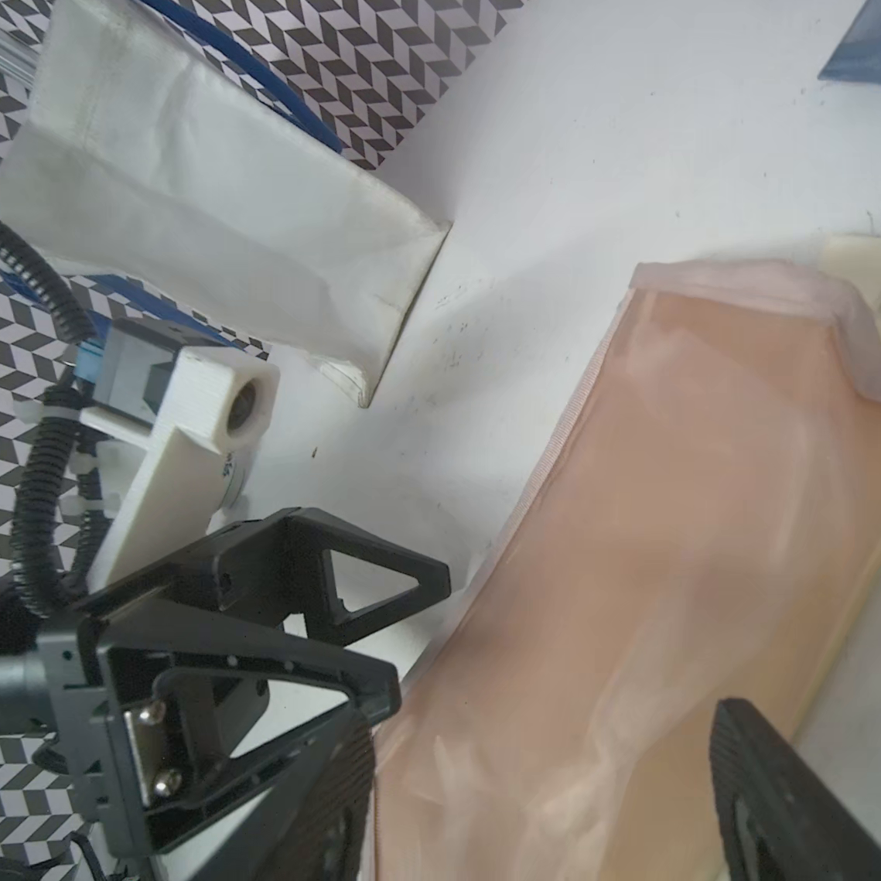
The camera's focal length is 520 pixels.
Query: Based on this photo, does the white canvas bag at x=210, y=220 appear right of the end effector?
Result: nope
Query: Is it true that advancing the gripper 10 cm would make its fingertips overshoot the white canvas bag at x=210, y=220?
Result: nope
